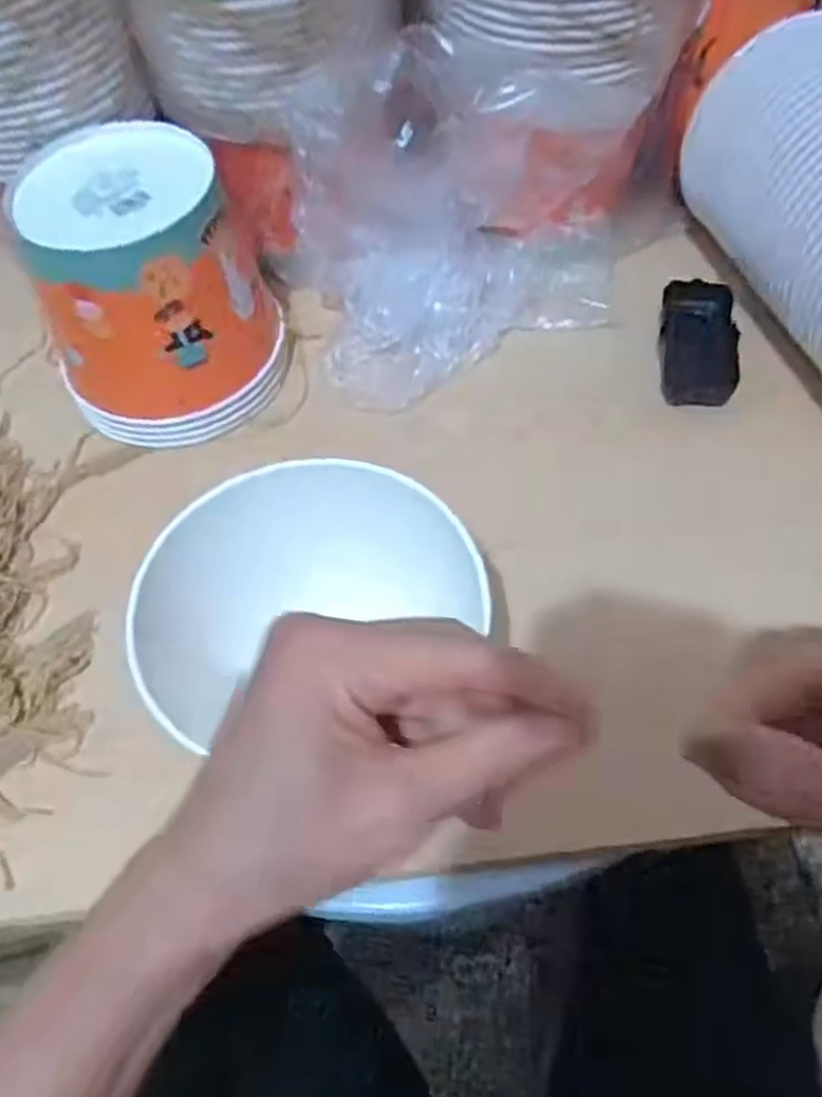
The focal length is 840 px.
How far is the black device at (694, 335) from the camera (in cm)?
62.1
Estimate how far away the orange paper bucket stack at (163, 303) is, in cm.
58.6
